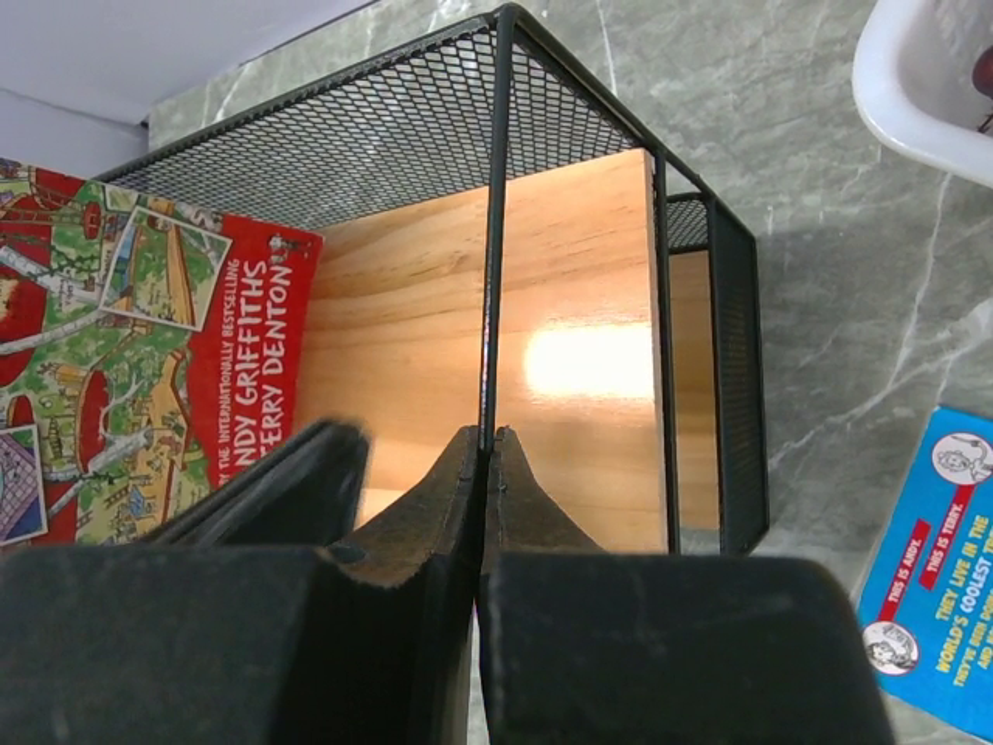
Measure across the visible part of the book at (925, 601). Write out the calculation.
True size ≈ 12.1 cm
Edge pixels: (925, 432), (925, 710)
Size in the image = 710 − 432 = 278 px
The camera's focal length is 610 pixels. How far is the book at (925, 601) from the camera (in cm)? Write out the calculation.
Distance from the camera = focal length × true size ÷ size in the image = 610 × 12.1 ÷ 278 = 26.6 cm
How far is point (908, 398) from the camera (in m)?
0.293
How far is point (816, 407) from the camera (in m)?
0.315
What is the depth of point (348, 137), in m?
0.201
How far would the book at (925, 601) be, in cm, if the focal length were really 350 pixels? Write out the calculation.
Distance from the camera = focal length × true size ÷ size in the image = 350 × 12.1 ÷ 278 = 15.2 cm
